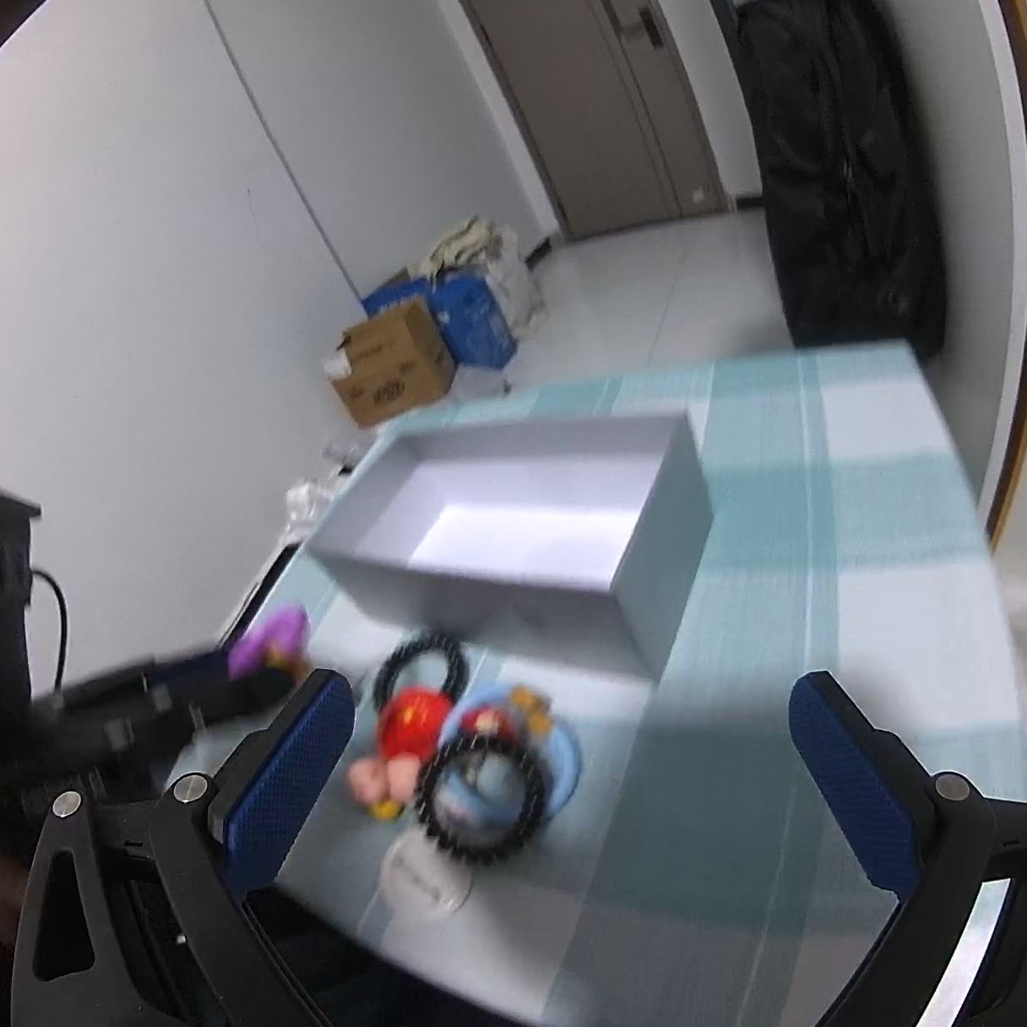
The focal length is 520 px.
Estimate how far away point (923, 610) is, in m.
0.171
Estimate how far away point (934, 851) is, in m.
0.048
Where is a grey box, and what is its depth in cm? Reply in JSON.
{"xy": [554, 540], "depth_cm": 27.7}
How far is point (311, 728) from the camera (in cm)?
8.1
